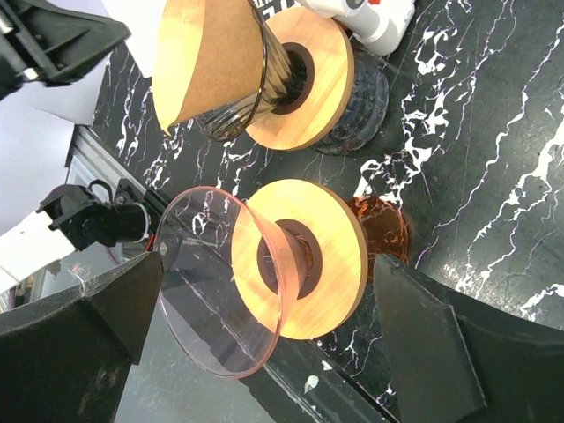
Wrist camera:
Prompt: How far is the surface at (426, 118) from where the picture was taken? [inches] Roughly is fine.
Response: 14 inches

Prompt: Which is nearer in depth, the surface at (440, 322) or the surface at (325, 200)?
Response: the surface at (440, 322)

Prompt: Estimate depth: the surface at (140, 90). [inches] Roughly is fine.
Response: 26 inches

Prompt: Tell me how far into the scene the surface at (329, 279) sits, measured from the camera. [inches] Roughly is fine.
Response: 10 inches

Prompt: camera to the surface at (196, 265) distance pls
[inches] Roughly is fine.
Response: 10 inches

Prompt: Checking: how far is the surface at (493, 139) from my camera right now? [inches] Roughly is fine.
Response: 13 inches

